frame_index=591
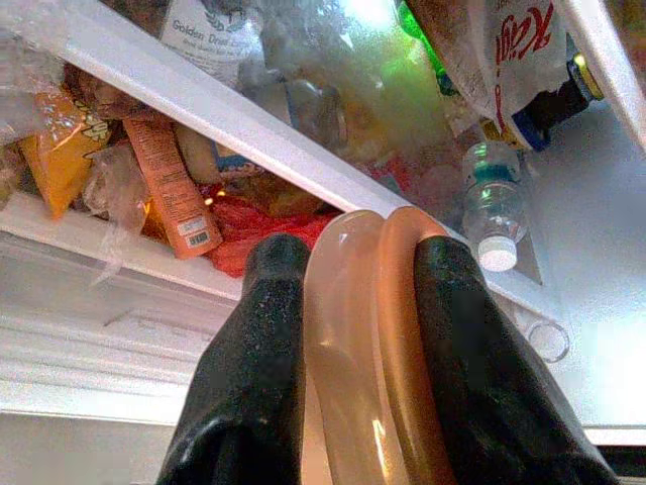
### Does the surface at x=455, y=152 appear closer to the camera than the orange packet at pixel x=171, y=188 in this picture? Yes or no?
no

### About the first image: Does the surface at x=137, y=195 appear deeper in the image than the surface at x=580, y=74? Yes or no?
no

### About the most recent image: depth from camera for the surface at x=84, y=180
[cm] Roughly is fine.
34

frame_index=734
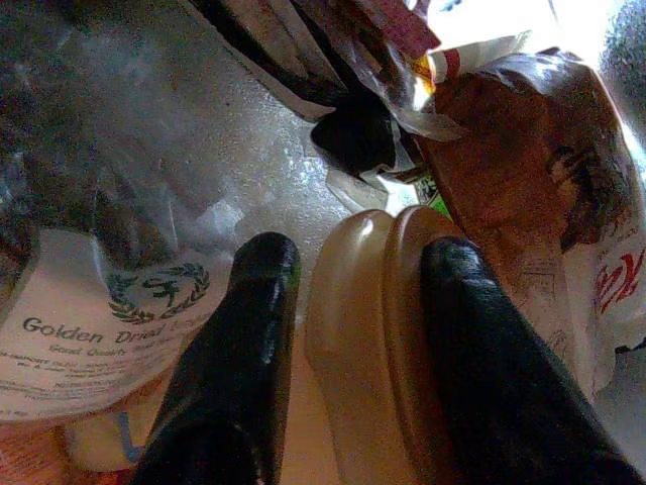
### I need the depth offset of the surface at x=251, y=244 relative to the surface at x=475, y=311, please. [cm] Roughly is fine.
3

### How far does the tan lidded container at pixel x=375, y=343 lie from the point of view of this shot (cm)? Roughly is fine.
8

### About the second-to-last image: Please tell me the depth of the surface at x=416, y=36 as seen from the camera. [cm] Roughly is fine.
45

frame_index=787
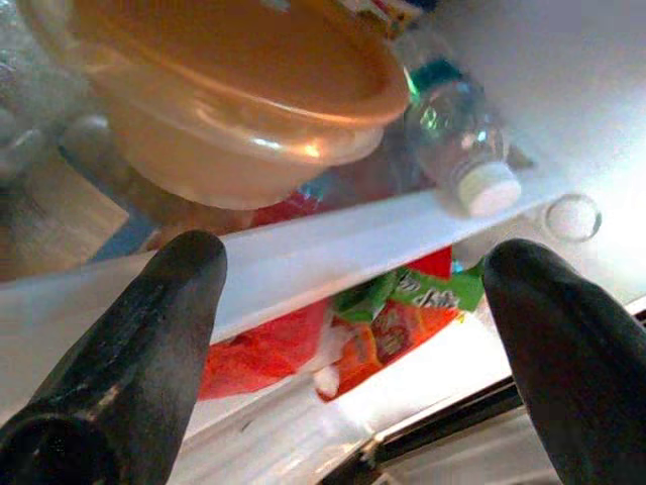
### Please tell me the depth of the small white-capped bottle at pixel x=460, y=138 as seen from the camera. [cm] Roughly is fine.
22

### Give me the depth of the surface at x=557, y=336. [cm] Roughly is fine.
7

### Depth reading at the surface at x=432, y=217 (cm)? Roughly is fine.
21

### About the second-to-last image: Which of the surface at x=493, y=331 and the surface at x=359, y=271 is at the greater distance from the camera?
surface at x=359, y=271

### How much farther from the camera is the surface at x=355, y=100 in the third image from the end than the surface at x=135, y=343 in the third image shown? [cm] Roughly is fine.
35

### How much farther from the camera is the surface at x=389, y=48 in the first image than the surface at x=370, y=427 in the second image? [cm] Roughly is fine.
38

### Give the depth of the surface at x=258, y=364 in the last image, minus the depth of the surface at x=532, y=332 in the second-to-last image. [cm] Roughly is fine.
22

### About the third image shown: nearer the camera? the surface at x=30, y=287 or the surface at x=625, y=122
surface at x=30, y=287

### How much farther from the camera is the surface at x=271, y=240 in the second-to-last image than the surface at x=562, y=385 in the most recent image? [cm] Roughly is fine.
3

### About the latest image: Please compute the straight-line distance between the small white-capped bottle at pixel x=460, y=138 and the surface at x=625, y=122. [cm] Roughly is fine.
22

